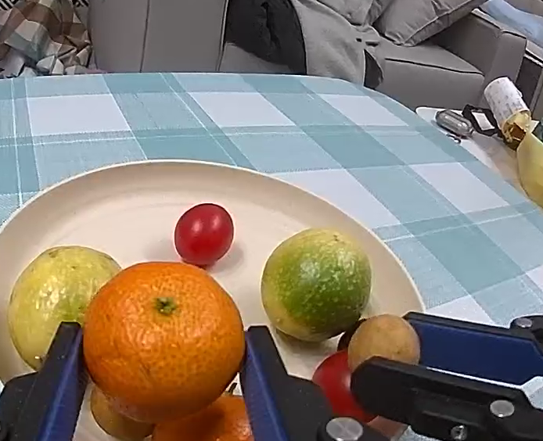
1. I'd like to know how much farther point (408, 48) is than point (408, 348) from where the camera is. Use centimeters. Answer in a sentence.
Point (408, 48) is farther by 125 centimetres.
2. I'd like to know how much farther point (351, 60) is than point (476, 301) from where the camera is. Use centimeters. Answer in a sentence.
Point (351, 60) is farther by 83 centimetres.
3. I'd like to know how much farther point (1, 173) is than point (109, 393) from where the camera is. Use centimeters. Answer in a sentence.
Point (1, 173) is farther by 17 centimetres.
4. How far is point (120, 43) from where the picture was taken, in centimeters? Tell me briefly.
106 centimetres.
